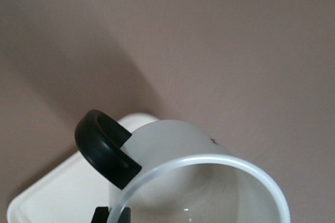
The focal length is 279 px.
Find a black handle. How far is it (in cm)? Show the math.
Pixel: (106, 146)
Edges: (80, 120), (136, 174)
Span in pixels = sqrt((136 - 80)^2 + (174 - 120)^2) = 78 px
Physical span ≈ 3.8 cm
Distance from the camera = focal length * physical span / span in pixels = 279 * 3.8 / 78 = 13.6 cm
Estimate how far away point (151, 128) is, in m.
0.172
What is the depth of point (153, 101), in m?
0.302
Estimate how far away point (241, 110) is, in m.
0.306
